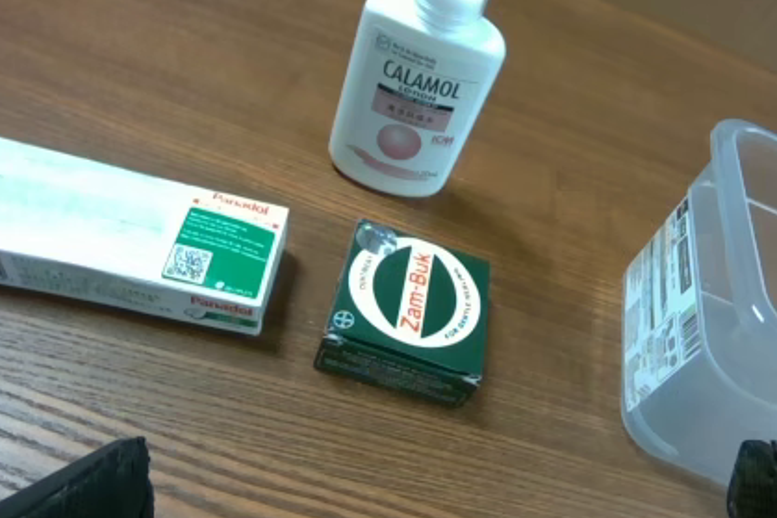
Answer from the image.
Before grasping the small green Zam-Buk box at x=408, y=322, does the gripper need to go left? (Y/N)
Y.
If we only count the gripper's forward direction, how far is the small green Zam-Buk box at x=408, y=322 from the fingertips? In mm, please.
About 127 millimetres.
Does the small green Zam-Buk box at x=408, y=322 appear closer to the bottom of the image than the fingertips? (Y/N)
N.
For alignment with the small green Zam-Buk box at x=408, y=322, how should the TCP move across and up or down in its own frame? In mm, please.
Left: 13 millimetres, down: 52 millimetres.
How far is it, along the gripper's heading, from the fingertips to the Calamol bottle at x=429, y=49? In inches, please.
About 7 inches.
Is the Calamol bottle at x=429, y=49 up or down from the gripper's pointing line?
Up.
